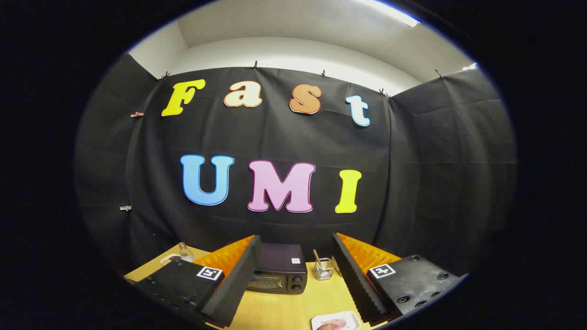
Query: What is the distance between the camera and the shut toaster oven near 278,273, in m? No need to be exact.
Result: 0.37 m.
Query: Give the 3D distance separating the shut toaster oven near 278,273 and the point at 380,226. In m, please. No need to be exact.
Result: 0.88 m.
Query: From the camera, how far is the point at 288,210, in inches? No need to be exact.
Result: 31 in.
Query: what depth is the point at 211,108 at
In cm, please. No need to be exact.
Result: 75 cm.
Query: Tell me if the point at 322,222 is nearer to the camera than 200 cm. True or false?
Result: True.
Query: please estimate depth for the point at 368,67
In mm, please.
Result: 1012 mm.
